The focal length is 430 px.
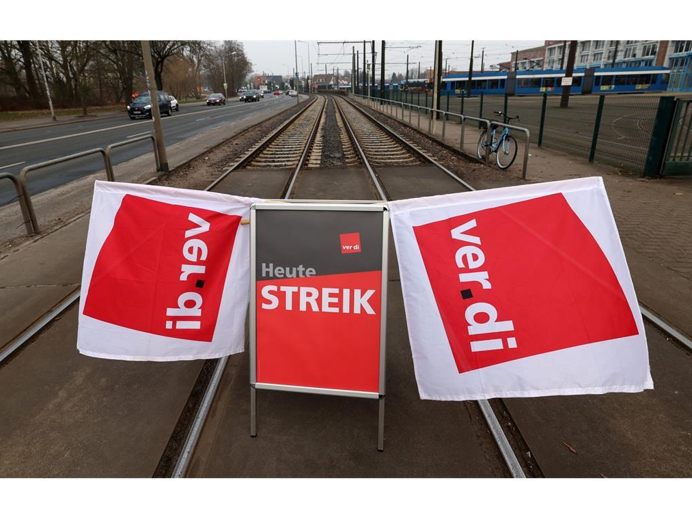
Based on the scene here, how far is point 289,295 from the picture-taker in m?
2.56

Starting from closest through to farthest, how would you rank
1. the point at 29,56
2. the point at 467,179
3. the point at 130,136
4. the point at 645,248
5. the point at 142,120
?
the point at 645,248, the point at 467,179, the point at 130,136, the point at 142,120, the point at 29,56

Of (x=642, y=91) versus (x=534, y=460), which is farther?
(x=642, y=91)

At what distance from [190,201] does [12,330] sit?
2.36m

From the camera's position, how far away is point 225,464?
2.37 m

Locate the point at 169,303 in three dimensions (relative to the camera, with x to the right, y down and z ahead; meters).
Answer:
(-1.17, 0.29, 2.81)

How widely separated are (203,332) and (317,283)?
0.91 m

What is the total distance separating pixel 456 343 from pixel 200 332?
5.34 feet

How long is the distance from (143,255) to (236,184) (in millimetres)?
6693

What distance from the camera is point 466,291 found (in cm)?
243

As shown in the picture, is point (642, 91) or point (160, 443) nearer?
point (160, 443)

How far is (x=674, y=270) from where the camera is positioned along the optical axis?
4802 mm

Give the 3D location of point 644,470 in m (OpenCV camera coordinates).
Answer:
(1.60, 1.13, 2.33)

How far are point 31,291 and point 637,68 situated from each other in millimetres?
51154

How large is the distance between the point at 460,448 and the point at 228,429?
139 centimetres

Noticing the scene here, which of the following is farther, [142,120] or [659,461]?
[142,120]

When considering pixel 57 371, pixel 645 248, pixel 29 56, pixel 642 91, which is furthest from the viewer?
pixel 642 91

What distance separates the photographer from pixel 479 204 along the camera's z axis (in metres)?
2.45

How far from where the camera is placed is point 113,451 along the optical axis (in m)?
2.45

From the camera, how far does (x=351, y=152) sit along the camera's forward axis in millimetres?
13482

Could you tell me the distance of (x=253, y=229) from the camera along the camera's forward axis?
8.29 ft

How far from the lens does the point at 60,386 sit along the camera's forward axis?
119 inches

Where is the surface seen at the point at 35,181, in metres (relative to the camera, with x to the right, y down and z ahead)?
(-7.78, -1.95, 10.64)
